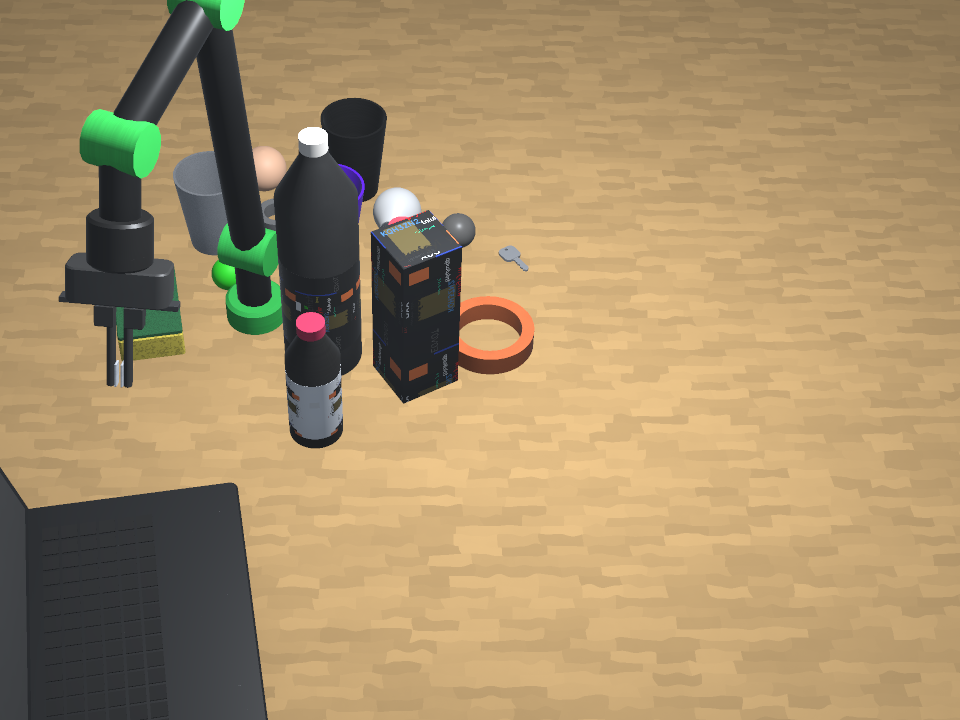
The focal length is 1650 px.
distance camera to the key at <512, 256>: 201 cm
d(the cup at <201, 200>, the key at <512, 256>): 38 cm
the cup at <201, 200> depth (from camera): 192 cm
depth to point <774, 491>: 177 cm
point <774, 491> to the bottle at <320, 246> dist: 55 cm
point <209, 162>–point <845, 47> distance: 95 cm
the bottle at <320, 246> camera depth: 172 cm
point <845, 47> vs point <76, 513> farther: point <845, 47>
